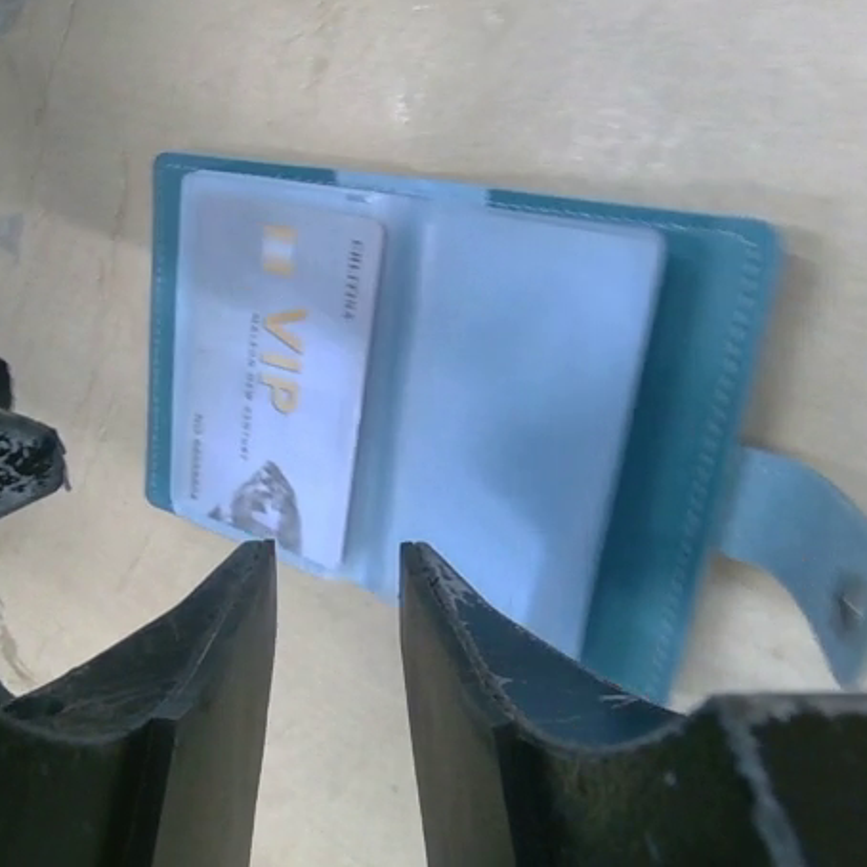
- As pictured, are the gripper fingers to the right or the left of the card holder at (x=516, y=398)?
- left
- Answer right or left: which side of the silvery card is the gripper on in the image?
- right
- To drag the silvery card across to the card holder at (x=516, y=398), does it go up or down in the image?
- down
